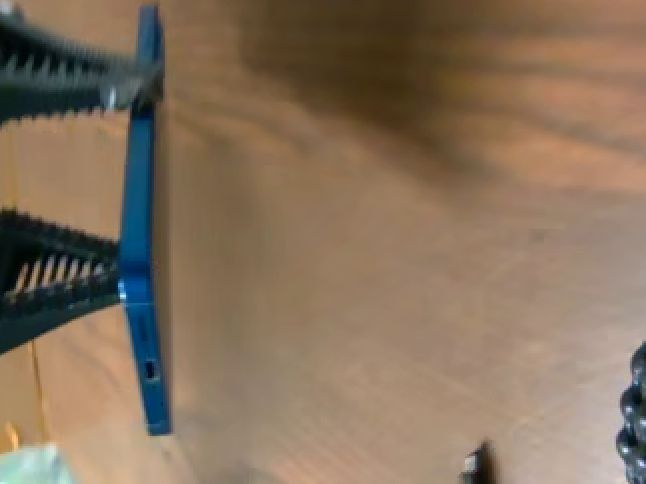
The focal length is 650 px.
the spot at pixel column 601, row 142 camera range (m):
0.182
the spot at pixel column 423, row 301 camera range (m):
0.249
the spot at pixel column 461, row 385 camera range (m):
0.241
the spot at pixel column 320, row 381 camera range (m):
0.317
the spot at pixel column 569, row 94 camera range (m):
0.187
